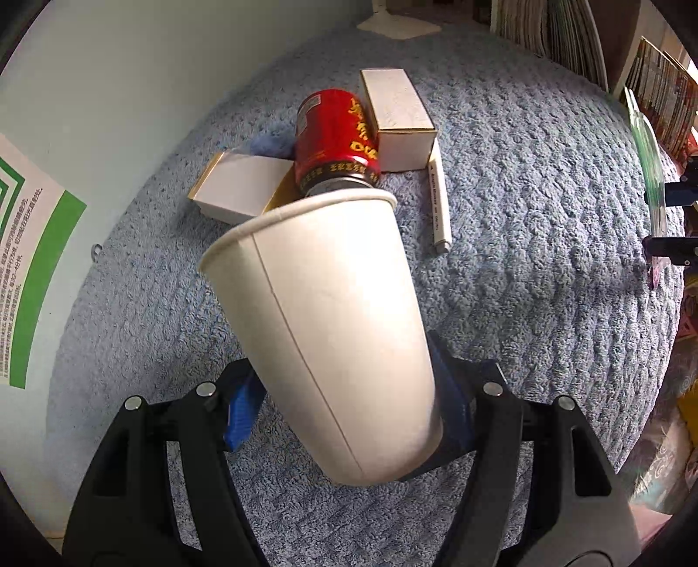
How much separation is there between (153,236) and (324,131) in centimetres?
21.0

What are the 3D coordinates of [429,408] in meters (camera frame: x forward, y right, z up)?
(0.081, 0.028, -0.045)

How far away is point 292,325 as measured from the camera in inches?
2.65

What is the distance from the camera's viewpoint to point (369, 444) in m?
0.072

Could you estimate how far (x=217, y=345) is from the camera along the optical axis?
17.9 centimetres

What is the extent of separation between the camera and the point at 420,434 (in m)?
0.077

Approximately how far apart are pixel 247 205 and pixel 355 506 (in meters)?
0.225

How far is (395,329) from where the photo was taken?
76 mm

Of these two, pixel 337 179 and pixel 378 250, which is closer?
pixel 378 250

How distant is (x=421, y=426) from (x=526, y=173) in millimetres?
221

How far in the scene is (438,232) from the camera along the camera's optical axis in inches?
6.89

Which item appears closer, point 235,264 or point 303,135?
point 235,264

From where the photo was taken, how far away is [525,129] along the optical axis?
202 millimetres

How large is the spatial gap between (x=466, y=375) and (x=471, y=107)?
0.271 m

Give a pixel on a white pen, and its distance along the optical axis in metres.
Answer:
(438, 204), 0.182 metres

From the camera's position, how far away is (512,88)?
227 millimetres

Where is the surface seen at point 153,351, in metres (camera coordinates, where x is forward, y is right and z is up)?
(0.185, -0.172, -0.066)

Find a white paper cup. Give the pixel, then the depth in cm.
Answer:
[331,331], 6.8 cm

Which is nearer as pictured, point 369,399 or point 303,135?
point 369,399

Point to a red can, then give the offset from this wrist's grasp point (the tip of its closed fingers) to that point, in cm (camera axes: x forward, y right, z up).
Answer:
(336, 139), offset (3.4, -0.7, 12.8)

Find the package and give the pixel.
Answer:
(650, 174)
